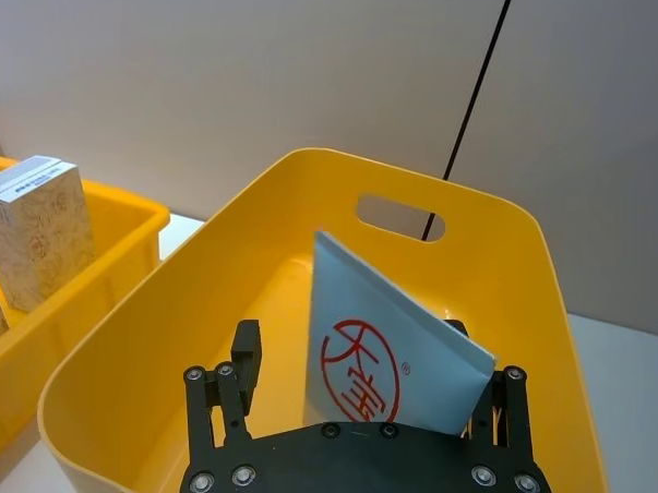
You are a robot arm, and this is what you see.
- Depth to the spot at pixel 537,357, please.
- approximately 24.8cm
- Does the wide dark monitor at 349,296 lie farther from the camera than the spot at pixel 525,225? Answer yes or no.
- no wide dark monitor visible
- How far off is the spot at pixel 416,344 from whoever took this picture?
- approximately 12.5cm
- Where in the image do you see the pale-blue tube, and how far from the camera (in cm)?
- 410,347, 12.7cm
